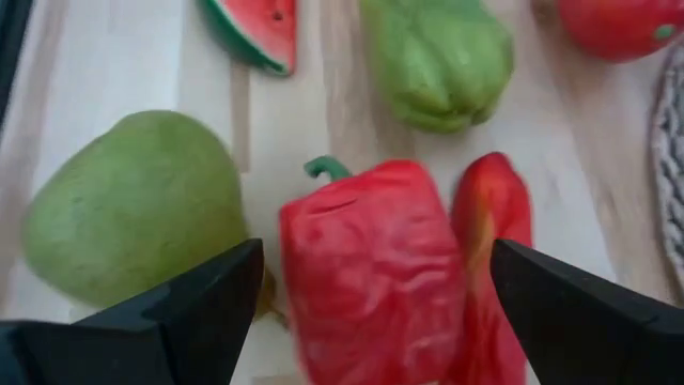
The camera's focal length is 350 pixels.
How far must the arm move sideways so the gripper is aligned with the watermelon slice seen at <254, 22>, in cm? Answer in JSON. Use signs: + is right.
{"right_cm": -6.2}
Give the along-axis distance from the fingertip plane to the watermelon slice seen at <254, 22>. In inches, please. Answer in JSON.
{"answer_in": 4.8}
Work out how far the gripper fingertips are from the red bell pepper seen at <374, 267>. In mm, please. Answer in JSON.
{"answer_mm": 6}
